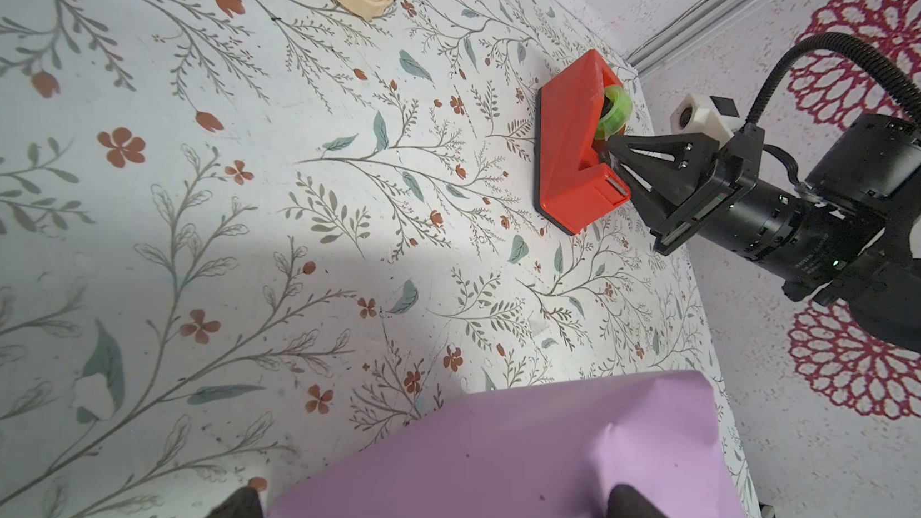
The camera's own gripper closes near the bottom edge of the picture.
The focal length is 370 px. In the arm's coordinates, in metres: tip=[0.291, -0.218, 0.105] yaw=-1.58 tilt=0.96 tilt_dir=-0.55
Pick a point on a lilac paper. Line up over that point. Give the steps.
Lilac paper: pixel (512, 483)
Where the gripper would land: (298, 472)
Gap right in the picture ~ 0.019 m
Gap up in the picture ~ 0.004 m
Picture right, in the arm's axes = (cos(yaw), sin(yaw)) = (cos(-1.58), sin(-1.58)) = (-0.009, -1.000)
Picture up, in the arm's axes = (-sin(yaw), cos(yaw)) = (1.000, -0.009)
Move = gap right * picture right + gap up * picture up = 0.019 * (-0.009, -1.000) + 0.004 * (1.000, -0.009) = (0.004, -0.019) m
New position = tip + move = (0.291, -0.218) + (0.004, -0.019) = (0.295, -0.237) m
Length of the move = sqrt(0.004**2 + (-0.019)**2) = 0.019 m
Already lined up (within 0.02 m)? 0.019 < 0.02, so yes
